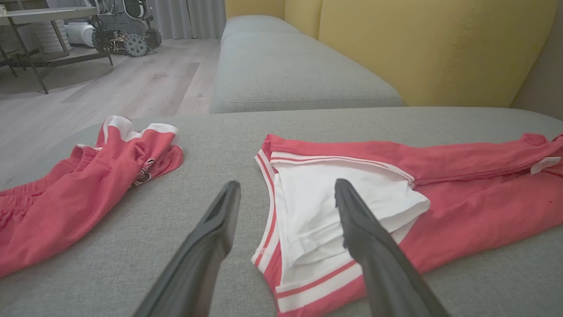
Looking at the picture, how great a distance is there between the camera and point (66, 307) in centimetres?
17.2

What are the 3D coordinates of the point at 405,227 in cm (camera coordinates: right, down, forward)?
(11.4, 6.4, 21.6)

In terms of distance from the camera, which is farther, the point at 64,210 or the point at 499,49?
the point at 499,49

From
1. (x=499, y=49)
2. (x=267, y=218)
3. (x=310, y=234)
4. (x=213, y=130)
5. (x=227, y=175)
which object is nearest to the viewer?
(x=310, y=234)

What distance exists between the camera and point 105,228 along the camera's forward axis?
22.7 centimetres

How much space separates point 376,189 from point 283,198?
0.094 m

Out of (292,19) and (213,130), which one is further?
(292,19)

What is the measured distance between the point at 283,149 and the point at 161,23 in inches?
143.43

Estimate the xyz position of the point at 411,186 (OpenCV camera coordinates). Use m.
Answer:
(0.137, 0.029, 0.248)

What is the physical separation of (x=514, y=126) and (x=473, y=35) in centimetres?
27.4

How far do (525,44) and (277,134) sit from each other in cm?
72.7

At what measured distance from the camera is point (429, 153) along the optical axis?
0.278 m

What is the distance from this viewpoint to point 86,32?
8.178 ft

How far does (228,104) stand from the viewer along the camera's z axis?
2.058 feet

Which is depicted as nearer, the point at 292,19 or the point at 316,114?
the point at 316,114

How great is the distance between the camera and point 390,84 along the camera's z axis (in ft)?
2.675

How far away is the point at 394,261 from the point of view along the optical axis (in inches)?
2.65

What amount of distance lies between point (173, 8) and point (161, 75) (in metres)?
1.772

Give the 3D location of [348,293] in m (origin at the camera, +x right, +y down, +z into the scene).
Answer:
(0.051, 0.103, 0.177)

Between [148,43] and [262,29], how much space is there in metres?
1.632

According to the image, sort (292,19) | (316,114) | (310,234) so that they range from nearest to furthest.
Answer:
(310,234) < (316,114) < (292,19)

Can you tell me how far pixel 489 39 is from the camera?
22.60 inches

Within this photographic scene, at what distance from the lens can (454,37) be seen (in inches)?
23.10
